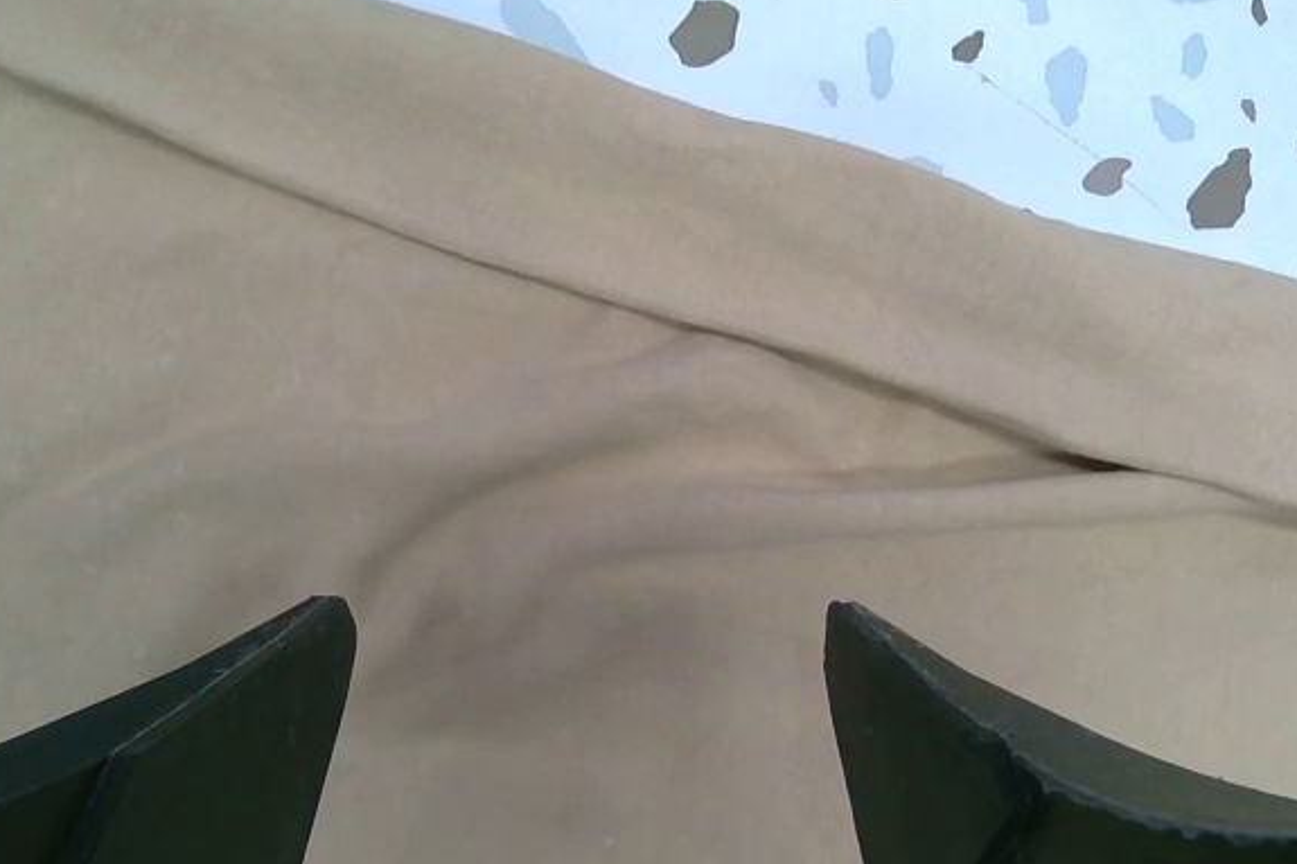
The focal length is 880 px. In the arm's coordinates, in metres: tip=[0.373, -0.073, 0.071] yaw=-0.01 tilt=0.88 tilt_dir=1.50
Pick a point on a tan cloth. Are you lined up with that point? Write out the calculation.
Tan cloth: pixel (307, 289)
Spot straight below the gripper: (578, 590)
Offset right in the picture ≈ -0.063 m
Offset up in the picture ≈ 0.069 m
Picture right, in the arm's axes = (cos(yaw), sin(yaw)) = (cos(-0.01), sin(-0.01)) = (1.000, -0.010)
Picture up, in the arm's axes = (-sin(yaw), cos(yaw)) = (0.010, 1.000)
Move = offset right · picture right + offset up · picture up = -0.063 · (1.000, -0.010) + 0.069 · (0.010, 1.000) = (-0.062, 0.070) m
New position = tip + move = (0.373, -0.073) + (-0.062, 0.070) = (0.311, -0.003) m
Length of the move = √((-0.062)² + 0.070²) = 0.094 m
Lined up (within 0.02 m)? 0.094 ≥ 0.02, so no
